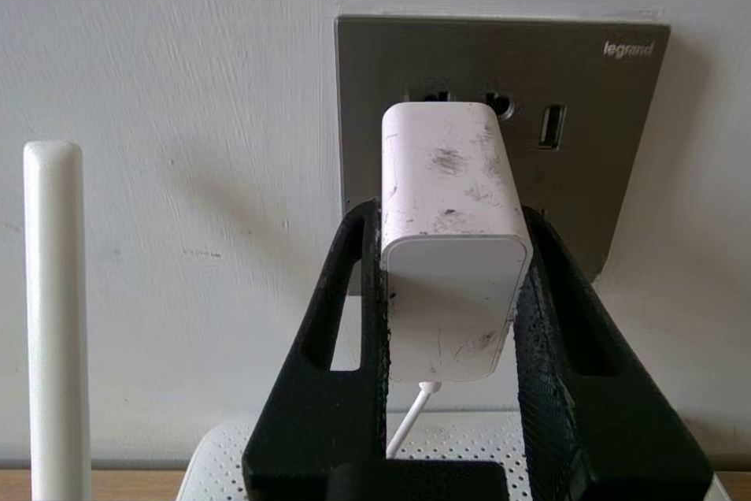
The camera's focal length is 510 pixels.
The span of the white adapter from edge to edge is 2.8 centimetres.
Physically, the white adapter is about 6.7 centimetres in length.
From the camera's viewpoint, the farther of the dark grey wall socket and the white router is the white router.
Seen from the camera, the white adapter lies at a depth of 10.5 centimetres.
